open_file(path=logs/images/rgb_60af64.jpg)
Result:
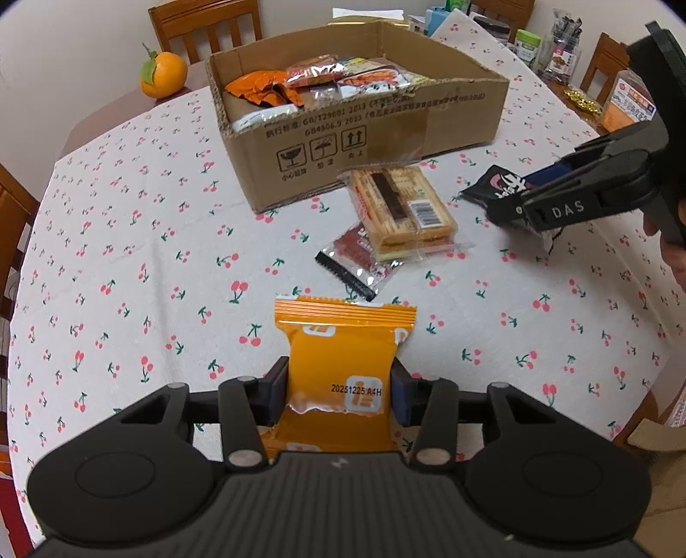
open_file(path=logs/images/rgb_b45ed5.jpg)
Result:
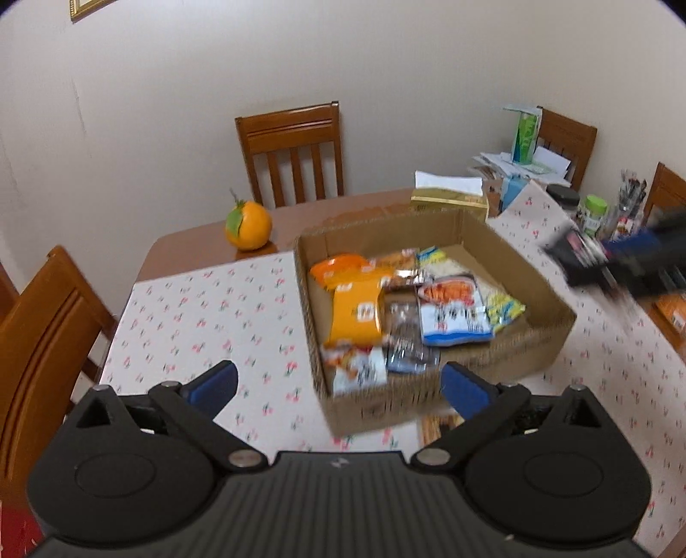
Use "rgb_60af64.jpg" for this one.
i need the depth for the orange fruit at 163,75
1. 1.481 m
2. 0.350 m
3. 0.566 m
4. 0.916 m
2. 0.350 m
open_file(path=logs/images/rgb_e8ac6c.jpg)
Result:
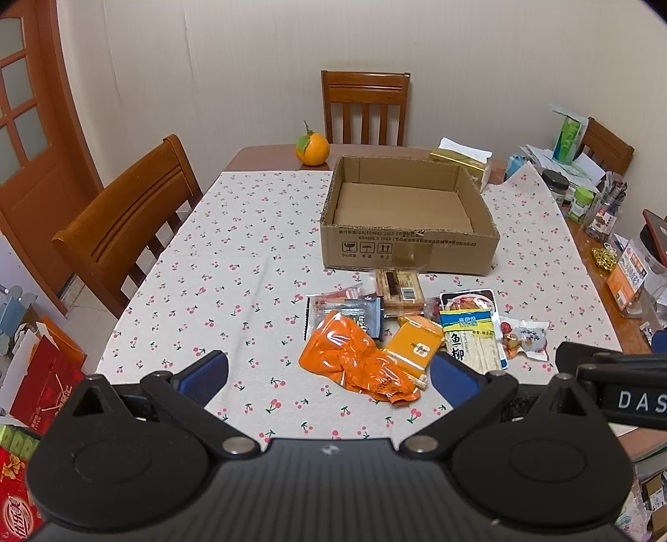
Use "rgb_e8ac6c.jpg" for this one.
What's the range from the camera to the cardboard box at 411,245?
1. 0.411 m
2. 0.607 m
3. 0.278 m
1. 0.411 m
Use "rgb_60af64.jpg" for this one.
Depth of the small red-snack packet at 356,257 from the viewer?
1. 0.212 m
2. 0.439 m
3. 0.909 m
1. 0.212 m
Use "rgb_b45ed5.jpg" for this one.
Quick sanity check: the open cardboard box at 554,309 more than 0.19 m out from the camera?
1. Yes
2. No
1. Yes
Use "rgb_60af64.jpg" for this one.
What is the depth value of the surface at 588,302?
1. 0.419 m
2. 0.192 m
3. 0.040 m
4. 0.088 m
2. 0.192 m
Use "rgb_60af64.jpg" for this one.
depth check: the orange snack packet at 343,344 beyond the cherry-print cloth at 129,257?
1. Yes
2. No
2. No
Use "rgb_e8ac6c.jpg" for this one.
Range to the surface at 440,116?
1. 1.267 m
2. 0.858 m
1. 1.267 m
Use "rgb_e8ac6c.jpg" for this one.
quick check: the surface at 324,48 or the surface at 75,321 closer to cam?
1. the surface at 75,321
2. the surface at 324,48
2. the surface at 324,48
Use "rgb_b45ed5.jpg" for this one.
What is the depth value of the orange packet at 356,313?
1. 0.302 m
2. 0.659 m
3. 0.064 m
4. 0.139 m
1. 0.302 m
